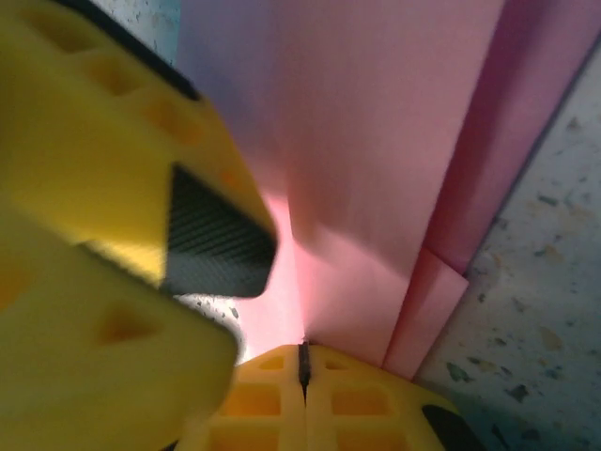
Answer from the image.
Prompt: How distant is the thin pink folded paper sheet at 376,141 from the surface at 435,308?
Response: About 3.2 centimeters

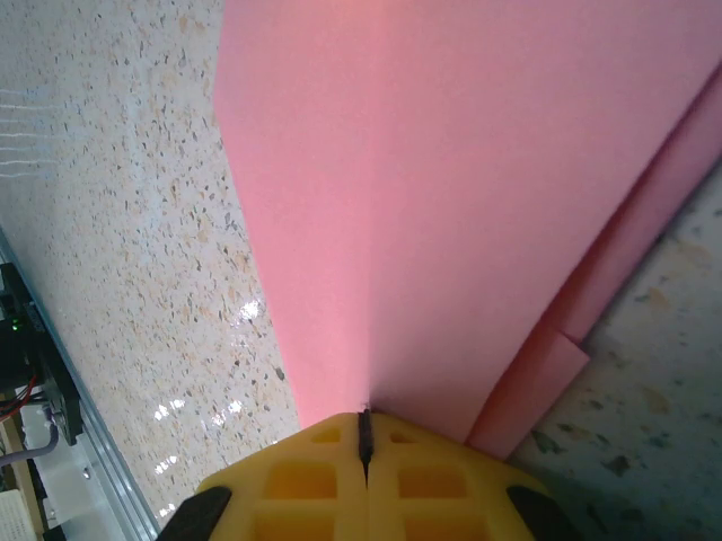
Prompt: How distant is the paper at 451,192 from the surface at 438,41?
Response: About 2.2 centimeters

